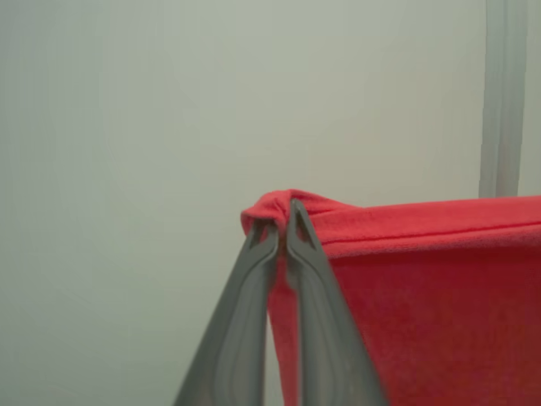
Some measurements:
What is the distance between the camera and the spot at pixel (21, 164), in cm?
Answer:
36.9 cm, roughly.
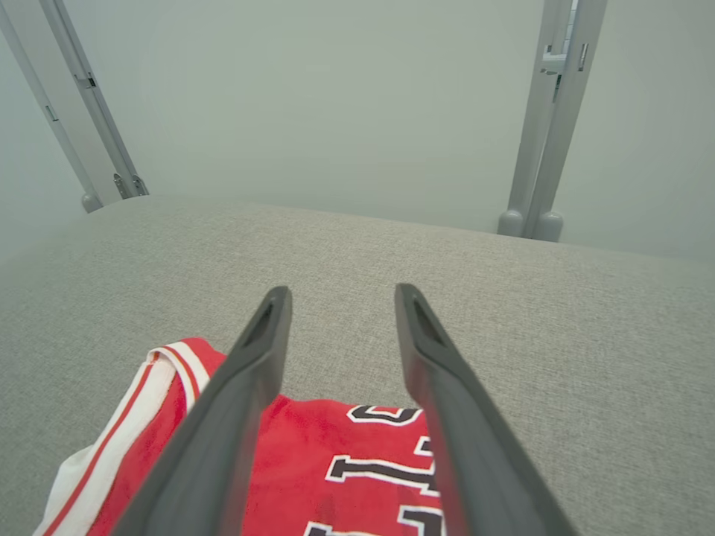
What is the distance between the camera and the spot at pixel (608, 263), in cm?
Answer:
34.1 cm, roughly.
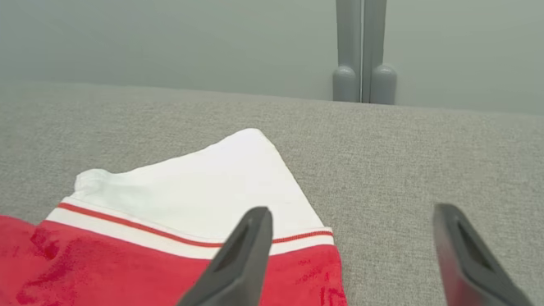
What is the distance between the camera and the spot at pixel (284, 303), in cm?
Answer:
20.5 cm, roughly.
